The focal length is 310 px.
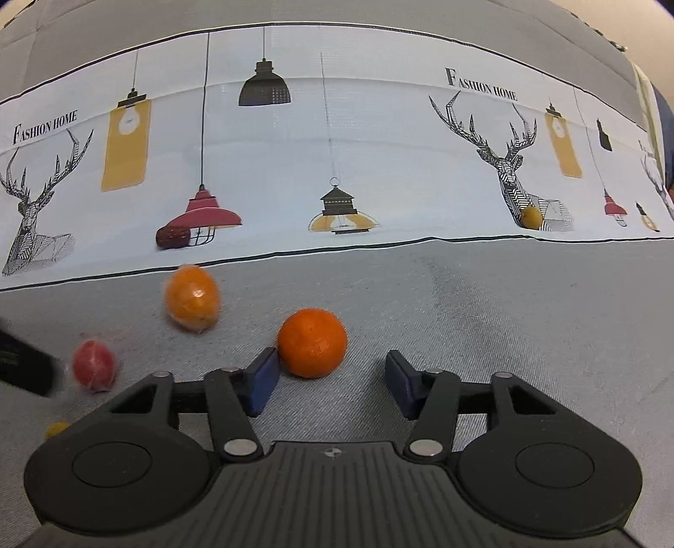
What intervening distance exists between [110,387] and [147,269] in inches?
4.74

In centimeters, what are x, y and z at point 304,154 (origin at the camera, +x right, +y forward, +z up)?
(-3.3, 31.1, 13.4)

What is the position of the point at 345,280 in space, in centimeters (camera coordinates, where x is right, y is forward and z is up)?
(0.7, 22.4, 0.0)

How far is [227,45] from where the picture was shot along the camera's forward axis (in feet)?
0.93

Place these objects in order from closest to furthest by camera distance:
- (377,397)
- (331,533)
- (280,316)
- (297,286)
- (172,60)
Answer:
1. (331,533)
2. (377,397)
3. (280,316)
4. (297,286)
5. (172,60)

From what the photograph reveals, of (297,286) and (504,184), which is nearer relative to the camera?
(297,286)

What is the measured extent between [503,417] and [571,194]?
0.46m

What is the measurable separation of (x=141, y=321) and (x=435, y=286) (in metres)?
0.21

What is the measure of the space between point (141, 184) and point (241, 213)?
0.12 metres

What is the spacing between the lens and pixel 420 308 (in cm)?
20.0

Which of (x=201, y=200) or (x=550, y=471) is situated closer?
(x=550, y=471)

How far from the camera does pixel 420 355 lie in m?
0.17

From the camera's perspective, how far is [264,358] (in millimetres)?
117

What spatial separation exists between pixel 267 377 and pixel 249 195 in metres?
0.23

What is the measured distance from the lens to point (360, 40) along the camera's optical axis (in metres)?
0.31

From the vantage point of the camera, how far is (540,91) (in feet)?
1.19

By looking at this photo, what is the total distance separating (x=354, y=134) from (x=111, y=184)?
282 mm

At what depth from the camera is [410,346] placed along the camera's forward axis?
17.3cm

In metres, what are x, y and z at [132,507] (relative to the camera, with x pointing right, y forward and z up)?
(-0.034, 0.034, -0.038)

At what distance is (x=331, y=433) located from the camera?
0.422 feet

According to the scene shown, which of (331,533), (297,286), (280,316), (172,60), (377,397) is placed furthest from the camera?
(172,60)

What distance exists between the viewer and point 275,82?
30.1 centimetres
